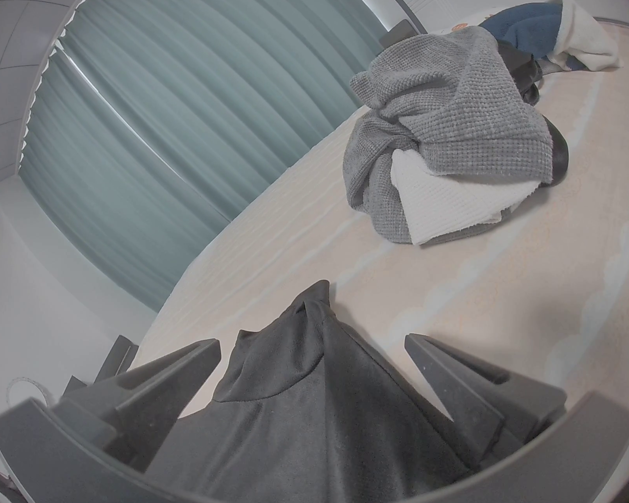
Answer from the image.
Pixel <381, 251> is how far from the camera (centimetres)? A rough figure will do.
About 18 cm from the camera.
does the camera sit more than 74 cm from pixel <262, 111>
yes
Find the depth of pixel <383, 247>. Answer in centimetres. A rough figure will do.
Roughly 18 cm from the viewpoint.
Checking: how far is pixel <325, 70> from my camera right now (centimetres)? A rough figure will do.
About 96 cm.
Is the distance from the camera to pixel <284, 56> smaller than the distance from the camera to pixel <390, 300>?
no
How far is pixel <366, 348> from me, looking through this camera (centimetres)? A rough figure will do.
Depth: 12 cm.
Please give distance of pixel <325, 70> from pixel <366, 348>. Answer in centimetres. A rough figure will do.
roughly 143 cm
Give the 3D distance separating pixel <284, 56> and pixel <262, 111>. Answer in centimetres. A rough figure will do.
Roughly 37 cm.
